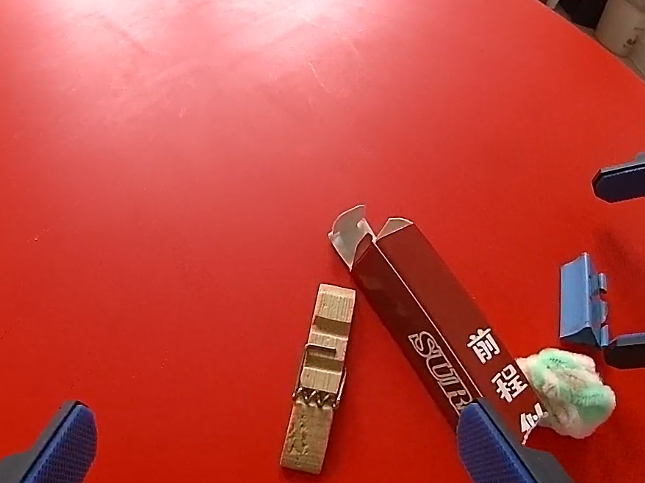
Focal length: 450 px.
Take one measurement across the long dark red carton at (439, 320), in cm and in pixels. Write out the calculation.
Physical span ≈ 2.7 cm
Edge pixels: (400, 347), (472, 299)
Apparent span = sqrt((472 - 400)^2 + (347 - 299)^2) = 87 px
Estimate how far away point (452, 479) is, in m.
0.119
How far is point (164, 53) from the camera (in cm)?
20.7
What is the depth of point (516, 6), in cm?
26.1
